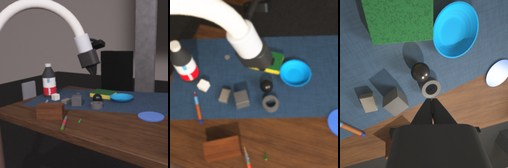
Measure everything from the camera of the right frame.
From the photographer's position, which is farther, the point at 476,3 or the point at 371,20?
the point at 476,3

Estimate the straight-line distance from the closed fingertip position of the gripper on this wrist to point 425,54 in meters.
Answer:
0.133

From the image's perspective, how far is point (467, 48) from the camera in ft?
0.807

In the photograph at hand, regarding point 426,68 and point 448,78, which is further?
point 448,78

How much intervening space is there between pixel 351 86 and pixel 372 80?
4.4 centimetres

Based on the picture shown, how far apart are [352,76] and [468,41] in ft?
0.866

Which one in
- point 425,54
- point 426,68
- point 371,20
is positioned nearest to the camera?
point 371,20

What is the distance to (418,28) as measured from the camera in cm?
19.3

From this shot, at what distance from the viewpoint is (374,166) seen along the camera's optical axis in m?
1.756

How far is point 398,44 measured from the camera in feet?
0.722

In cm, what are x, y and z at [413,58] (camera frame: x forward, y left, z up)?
(24.3, 2.3, 5.6)

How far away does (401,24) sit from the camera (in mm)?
183

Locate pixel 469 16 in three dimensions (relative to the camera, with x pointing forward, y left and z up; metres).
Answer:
(0.222, -0.094, 0.138)

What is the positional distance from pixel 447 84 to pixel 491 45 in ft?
0.501

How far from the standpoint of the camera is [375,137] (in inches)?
12.63

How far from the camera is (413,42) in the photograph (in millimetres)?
227

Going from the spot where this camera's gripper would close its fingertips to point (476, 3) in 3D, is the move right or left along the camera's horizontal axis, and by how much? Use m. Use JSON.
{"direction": "right", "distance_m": 0.099}

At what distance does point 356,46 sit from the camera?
0.662 ft

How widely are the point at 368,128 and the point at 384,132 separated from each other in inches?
1.92

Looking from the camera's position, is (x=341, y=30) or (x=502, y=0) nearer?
(x=341, y=30)

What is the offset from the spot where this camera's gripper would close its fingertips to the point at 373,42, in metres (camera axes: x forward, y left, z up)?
(0.034, 0.096, 0.095)

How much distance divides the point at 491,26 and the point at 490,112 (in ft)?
1.043

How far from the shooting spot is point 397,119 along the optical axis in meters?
0.314

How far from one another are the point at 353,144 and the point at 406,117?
0.170 meters

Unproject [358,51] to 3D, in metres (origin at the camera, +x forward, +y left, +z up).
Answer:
(0.206, 0.125, 0.063)

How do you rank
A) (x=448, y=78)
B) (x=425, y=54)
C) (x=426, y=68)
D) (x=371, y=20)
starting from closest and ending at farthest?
1. (x=371, y=20)
2. (x=426, y=68)
3. (x=425, y=54)
4. (x=448, y=78)
